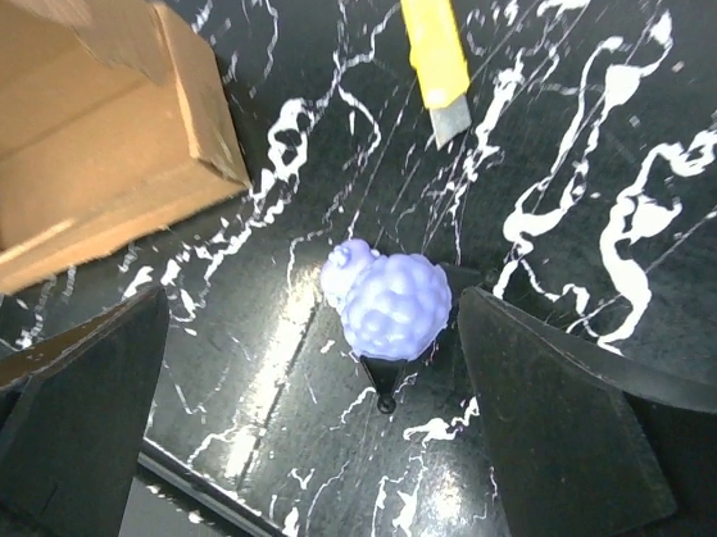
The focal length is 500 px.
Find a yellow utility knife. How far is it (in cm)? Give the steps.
Location: (436, 53)
Edges: (408, 34), (454, 20)
Size in pixels = √((454 − 408)² + (34 − 20)²) = 48 px
Actual size ≈ 2.3 cm
Distance = focal length × actual size / size in pixels = 500 × 2.3 / 48 = 24.0 cm
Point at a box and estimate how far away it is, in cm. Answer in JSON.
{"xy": [69, 127], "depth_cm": 31.9}
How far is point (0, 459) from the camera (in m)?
0.071
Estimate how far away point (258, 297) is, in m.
0.263
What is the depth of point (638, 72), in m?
0.221
